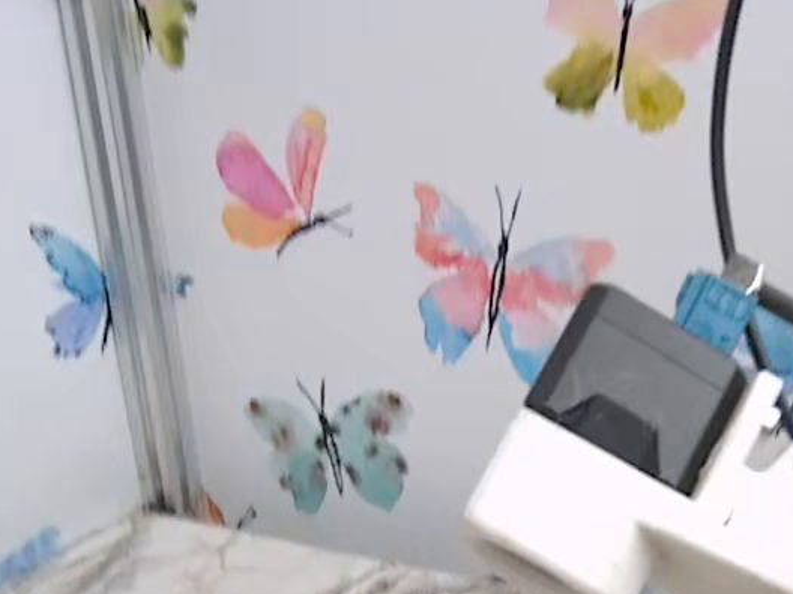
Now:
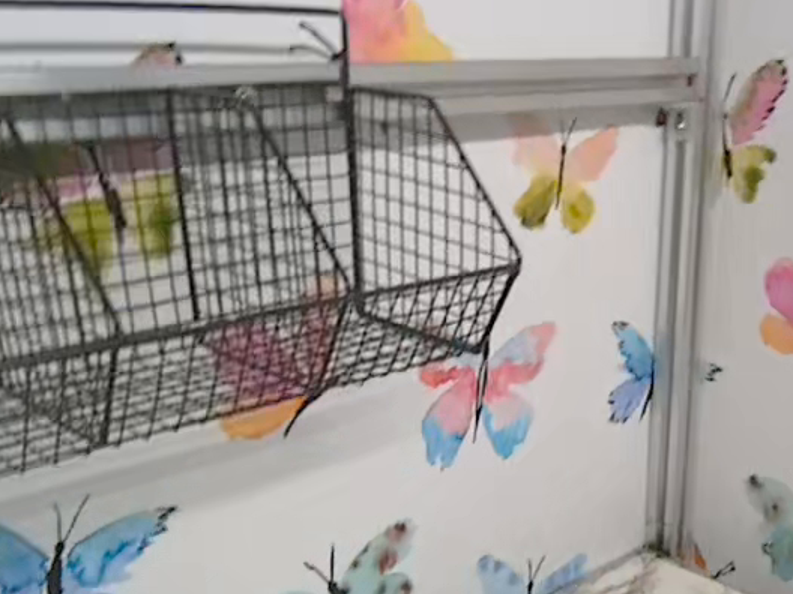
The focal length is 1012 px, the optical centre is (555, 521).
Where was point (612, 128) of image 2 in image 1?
out of view
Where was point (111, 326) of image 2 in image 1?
out of view
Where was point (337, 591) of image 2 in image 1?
out of view
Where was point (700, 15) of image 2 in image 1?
out of view
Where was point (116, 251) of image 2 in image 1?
out of view
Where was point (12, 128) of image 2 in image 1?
out of view
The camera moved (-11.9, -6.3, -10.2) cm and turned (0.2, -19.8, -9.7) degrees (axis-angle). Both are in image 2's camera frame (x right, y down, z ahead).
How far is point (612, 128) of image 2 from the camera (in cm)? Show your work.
In image 1: out of view, so can't triangulate
Depth by eye ~ 80.1 cm
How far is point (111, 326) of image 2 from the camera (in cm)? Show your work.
In image 1: out of view, so can't triangulate
Depth by eye ~ 53.6 cm
